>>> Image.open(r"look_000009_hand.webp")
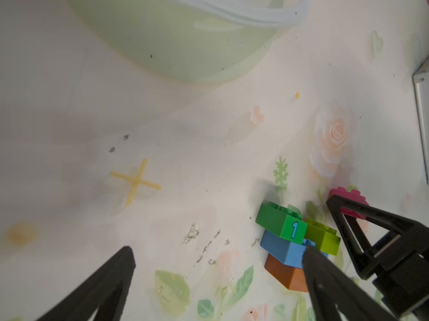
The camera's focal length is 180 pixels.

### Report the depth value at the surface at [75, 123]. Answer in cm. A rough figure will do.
11

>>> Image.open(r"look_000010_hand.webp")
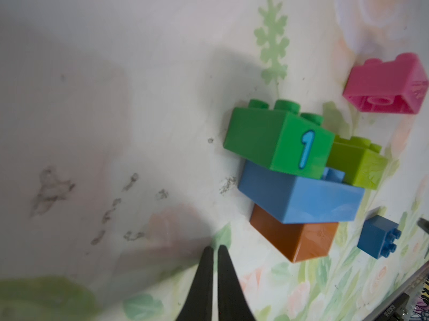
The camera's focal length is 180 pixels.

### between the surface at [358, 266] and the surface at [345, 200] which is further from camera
surface at [358, 266]

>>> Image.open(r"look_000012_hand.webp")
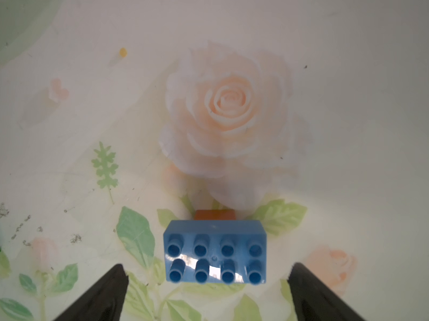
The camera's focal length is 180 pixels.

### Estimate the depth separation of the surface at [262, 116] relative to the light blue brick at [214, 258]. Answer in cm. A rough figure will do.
3

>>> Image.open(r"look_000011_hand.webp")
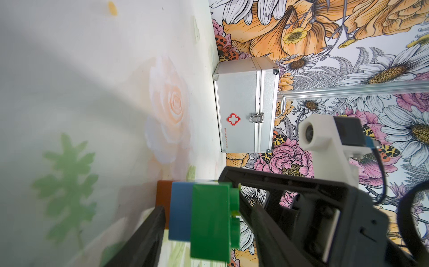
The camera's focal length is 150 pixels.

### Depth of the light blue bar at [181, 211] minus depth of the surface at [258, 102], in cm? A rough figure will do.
-32

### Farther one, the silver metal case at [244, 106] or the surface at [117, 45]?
silver metal case at [244, 106]

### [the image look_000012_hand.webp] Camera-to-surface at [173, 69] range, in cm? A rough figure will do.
14

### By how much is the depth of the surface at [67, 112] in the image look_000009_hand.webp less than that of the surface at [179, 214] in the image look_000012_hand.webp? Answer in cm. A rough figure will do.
4

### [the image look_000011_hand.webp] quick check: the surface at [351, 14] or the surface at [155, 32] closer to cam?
surface at [155, 32]

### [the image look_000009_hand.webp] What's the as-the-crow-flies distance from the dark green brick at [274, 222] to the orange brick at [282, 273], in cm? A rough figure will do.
5

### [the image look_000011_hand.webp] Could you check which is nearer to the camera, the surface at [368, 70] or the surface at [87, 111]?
surface at [87, 111]

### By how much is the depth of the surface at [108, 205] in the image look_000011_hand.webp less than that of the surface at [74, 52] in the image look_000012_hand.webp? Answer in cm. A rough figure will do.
7

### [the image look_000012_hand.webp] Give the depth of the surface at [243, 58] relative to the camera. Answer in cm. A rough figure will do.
14

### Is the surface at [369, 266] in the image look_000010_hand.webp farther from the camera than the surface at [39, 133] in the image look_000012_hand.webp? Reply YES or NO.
YES

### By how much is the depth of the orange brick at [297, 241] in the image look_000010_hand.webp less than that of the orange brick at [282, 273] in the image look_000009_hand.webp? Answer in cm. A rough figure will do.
9

